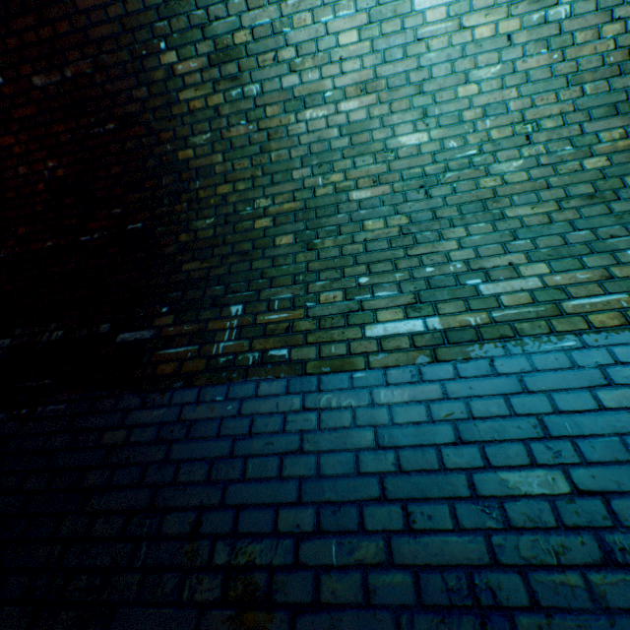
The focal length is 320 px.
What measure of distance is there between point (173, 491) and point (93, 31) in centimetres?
342

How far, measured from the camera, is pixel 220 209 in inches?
96.1

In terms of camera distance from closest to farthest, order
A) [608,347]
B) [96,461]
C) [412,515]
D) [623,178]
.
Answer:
[412,515] → [608,347] → [96,461] → [623,178]

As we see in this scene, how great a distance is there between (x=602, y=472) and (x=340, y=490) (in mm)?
891

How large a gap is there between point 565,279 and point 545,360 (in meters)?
0.54

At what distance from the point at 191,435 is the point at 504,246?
1954 millimetres

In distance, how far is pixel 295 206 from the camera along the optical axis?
2.31m

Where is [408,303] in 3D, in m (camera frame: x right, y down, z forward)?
(0.51, -0.06, 1.71)

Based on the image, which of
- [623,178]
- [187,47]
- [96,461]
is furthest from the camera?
[187,47]

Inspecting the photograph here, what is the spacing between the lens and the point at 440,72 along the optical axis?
7.43ft

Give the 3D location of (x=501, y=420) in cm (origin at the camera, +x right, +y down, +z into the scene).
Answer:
(73, 41, 123)

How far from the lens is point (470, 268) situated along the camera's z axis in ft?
5.83

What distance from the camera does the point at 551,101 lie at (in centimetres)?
213

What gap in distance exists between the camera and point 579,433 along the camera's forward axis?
1148mm

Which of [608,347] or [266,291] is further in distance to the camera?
[266,291]

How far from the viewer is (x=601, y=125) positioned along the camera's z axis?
2.04 metres

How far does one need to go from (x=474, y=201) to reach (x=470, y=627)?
2071 mm

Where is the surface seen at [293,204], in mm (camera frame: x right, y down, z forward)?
(-156, -816, 2322)

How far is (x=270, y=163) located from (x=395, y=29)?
1.30 metres

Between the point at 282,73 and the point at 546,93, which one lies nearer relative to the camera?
the point at 546,93

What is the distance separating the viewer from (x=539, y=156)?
206cm

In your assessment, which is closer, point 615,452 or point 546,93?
point 615,452

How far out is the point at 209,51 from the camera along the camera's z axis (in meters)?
2.46
